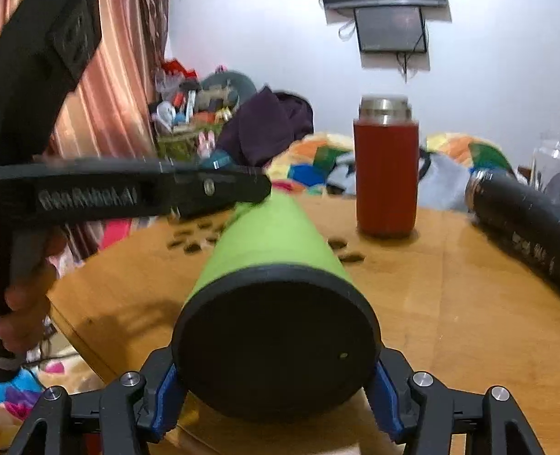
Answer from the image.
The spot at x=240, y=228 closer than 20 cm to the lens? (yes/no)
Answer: yes
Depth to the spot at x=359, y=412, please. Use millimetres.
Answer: I'd say 104 mm.
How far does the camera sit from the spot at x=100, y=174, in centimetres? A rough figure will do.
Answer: 7 cm from the camera.
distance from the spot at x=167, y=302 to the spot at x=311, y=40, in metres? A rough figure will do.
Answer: approx 1.87 m
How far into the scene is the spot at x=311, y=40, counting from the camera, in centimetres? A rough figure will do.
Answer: About 153 cm from the camera.
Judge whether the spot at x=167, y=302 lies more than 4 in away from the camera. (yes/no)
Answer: yes
